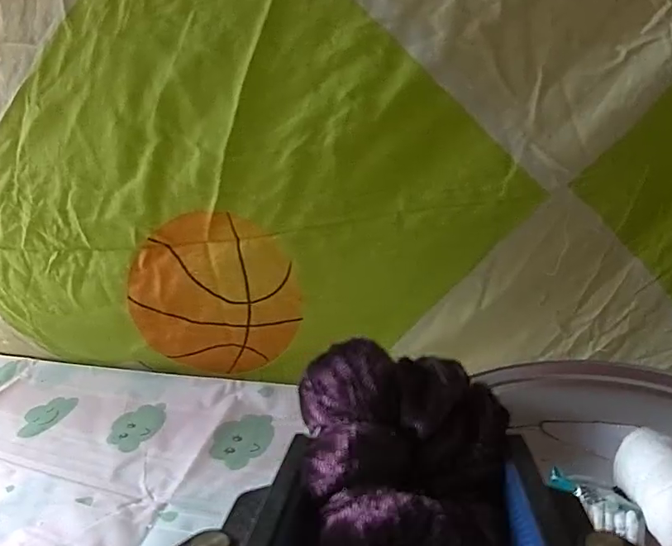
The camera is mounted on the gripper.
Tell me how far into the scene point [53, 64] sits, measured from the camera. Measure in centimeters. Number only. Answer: 33.4
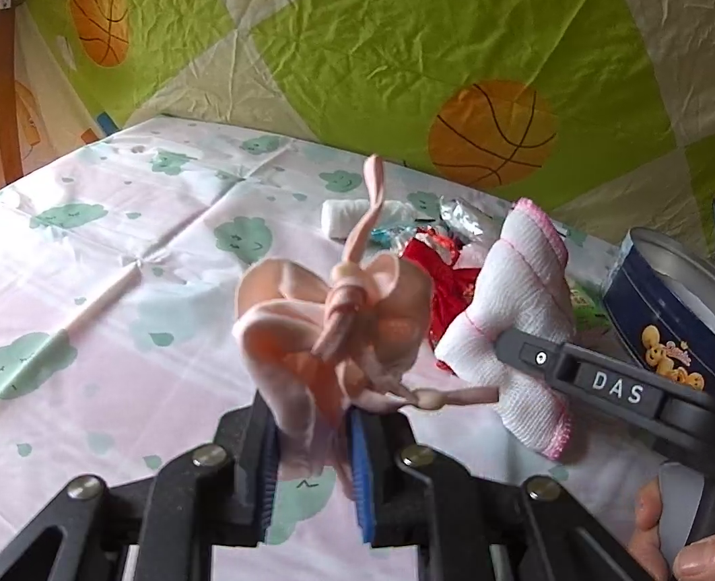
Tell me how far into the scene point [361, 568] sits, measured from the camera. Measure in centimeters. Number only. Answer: 14.2
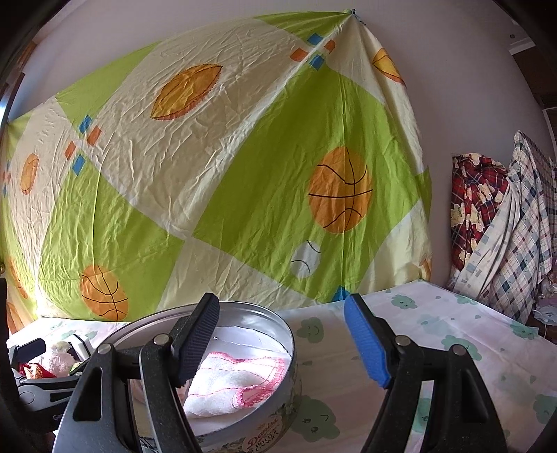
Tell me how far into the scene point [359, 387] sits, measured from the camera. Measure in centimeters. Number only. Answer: 18.6
